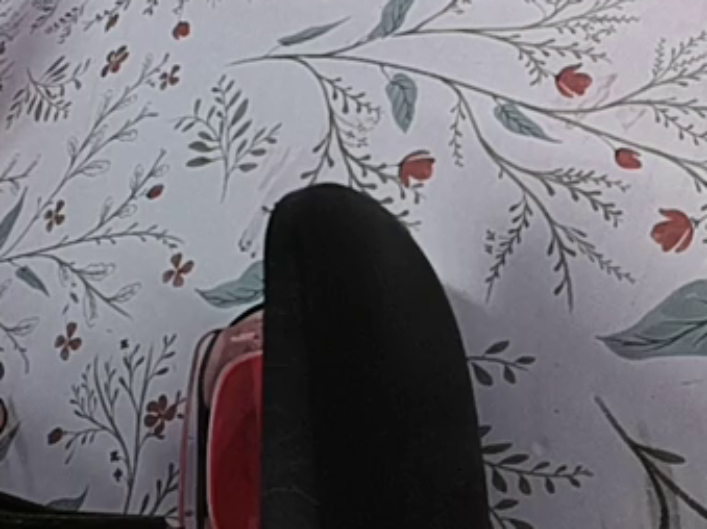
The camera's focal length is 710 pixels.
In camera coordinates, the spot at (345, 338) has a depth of 11.0 centimetres.
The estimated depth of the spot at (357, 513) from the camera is 9.7 centimetres.
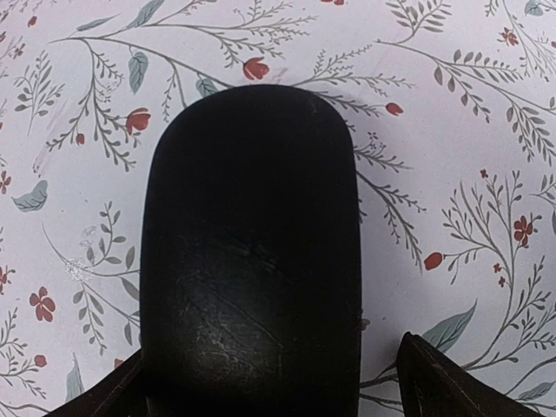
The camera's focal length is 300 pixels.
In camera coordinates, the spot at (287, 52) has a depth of 11.3 centimetres.
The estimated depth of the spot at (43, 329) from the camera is 9.7 centimetres.
